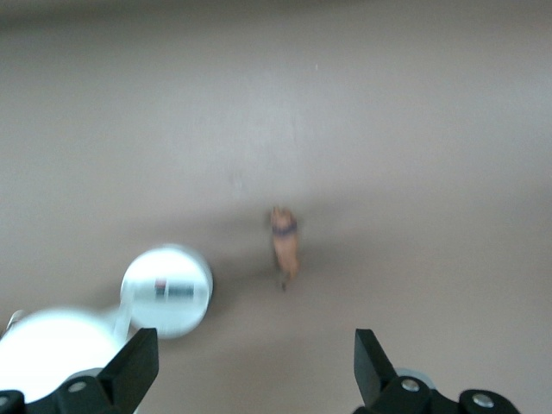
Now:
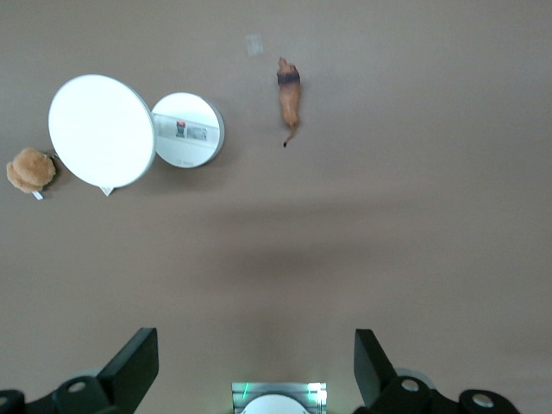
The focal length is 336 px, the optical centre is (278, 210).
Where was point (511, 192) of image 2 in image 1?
[531, 303]
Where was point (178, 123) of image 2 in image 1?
[158, 283]
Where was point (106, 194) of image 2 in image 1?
hidden
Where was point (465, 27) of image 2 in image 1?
[458, 146]
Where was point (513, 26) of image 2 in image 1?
[504, 142]
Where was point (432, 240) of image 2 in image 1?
[457, 365]
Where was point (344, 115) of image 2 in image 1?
[345, 247]
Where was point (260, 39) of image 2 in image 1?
[243, 178]
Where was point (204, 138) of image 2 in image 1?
[190, 297]
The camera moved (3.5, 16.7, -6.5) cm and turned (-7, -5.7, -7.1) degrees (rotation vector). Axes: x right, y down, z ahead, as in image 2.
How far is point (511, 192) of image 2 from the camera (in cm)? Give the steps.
Same point in image 1: (531, 303)
Lens distortion: small
With the camera's turn undone = (531, 303) rotated by (7, 5.7, 7.1) degrees = (566, 300)
Parallax in y = 300 - 192 = 108 px
Pixels from centre = 300 - 210 = 90 px
Depth = (focal length * move down - pixels from centre * move ahead) / parallax = (336 * 16.7 - 90 * (-6.5)) / 108 = (5611.2 - (-585)) / 108 = 6196.2 / 108 = 57.4 cm
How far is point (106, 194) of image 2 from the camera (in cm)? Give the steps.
Same point in image 1: hidden, so can't triangulate
Estimated depth ~ 60.5 cm
